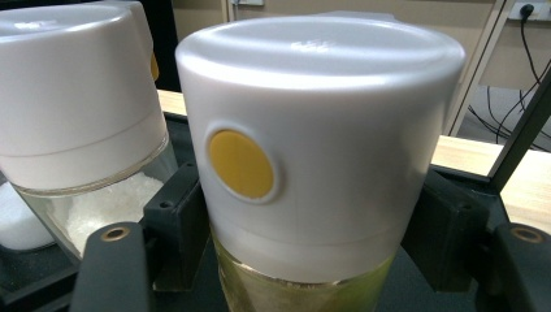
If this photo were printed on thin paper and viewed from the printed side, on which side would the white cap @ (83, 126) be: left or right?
left
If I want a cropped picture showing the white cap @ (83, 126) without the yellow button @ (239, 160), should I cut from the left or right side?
right
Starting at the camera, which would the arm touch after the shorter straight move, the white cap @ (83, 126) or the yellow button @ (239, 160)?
the yellow button
